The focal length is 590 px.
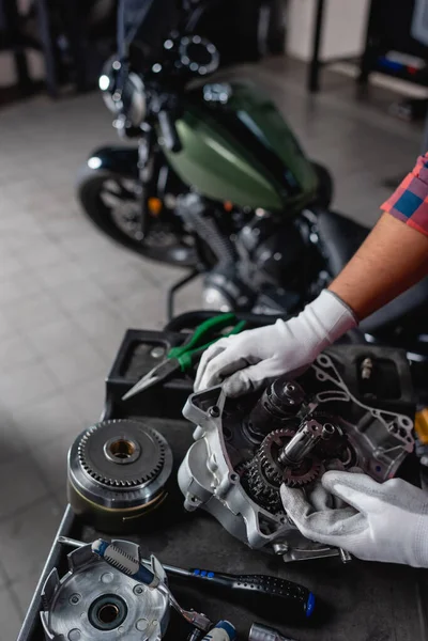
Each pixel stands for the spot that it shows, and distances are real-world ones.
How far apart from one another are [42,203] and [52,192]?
115mm

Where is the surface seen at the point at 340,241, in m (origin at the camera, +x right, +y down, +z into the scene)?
(0.30, -0.18, 1.38)

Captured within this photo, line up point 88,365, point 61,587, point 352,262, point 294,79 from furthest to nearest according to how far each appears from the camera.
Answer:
point 294,79, point 88,365, point 352,262, point 61,587

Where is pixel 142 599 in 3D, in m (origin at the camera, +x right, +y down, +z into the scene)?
(-0.07, 0.28, 0.60)

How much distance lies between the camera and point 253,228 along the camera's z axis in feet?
5.40

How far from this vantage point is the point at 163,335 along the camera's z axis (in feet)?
3.02

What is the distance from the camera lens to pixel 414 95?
13.4 ft

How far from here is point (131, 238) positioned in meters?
2.42

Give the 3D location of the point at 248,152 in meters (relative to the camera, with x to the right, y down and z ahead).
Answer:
(0.10, -0.47, 1.64)

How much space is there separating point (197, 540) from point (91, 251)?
192 cm

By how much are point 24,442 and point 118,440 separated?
40.8 inches

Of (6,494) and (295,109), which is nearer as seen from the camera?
(6,494)

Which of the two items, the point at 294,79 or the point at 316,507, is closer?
the point at 316,507

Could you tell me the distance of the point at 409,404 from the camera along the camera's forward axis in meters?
0.80

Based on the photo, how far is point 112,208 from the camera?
238 centimetres

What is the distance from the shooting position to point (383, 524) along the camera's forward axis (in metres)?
0.65

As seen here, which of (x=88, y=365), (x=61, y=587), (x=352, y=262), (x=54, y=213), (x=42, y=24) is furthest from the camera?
(x=42, y=24)

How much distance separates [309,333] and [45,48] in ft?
11.3

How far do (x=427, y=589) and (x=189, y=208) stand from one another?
1373mm

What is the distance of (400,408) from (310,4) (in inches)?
175

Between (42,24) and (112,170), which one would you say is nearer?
(112,170)

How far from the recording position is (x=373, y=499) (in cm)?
66

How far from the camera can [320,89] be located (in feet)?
13.7
